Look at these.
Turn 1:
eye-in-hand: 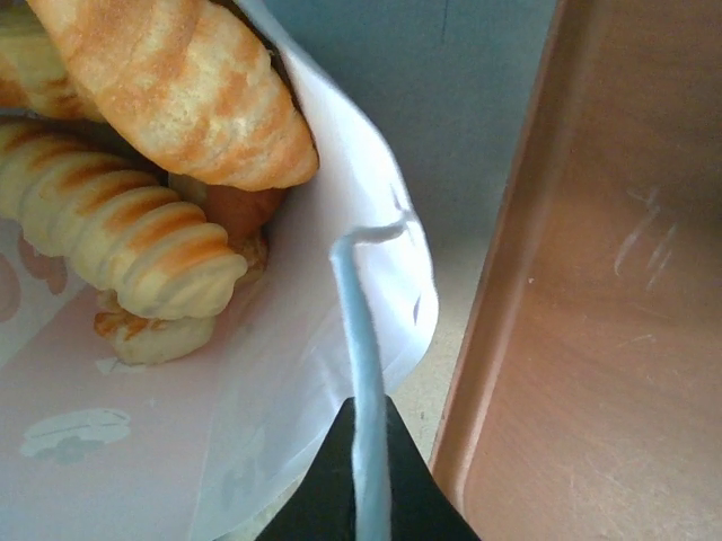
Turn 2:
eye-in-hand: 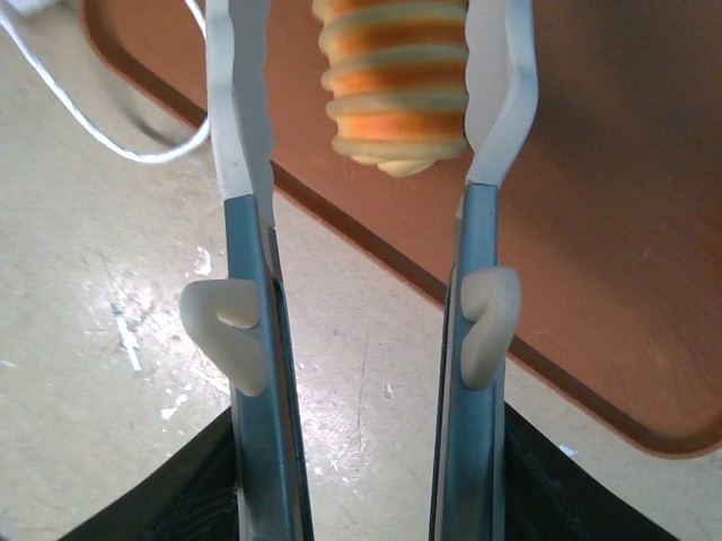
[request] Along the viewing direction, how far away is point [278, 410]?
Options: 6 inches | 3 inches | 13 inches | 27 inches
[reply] 3 inches
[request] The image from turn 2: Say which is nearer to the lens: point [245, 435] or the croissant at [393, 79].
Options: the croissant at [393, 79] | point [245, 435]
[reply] point [245, 435]
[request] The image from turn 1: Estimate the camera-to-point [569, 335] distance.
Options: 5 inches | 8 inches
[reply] 5 inches
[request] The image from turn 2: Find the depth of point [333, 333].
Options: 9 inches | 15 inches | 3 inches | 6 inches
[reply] 9 inches
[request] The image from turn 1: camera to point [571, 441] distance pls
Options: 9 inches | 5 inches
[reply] 5 inches
